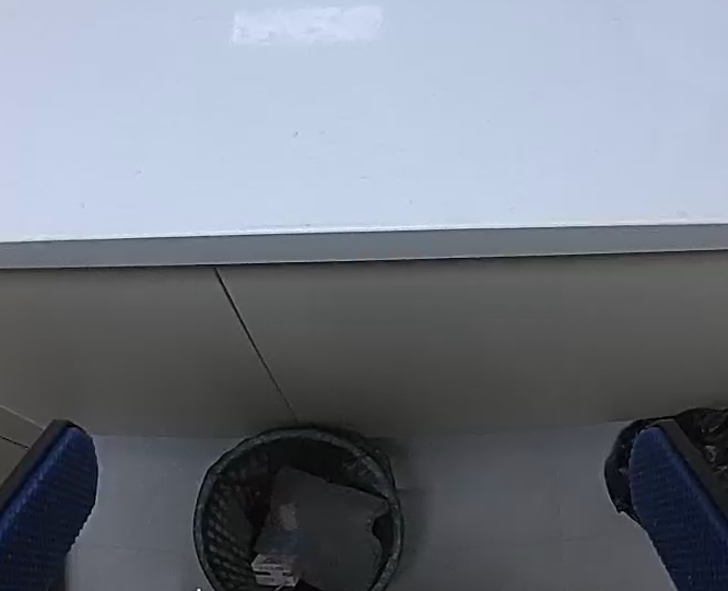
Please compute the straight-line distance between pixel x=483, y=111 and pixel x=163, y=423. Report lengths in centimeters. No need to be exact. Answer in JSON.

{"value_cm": 72}

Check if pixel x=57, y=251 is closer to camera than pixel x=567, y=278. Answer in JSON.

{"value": true}

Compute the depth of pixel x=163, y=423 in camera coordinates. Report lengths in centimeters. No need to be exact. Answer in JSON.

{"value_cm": 93}

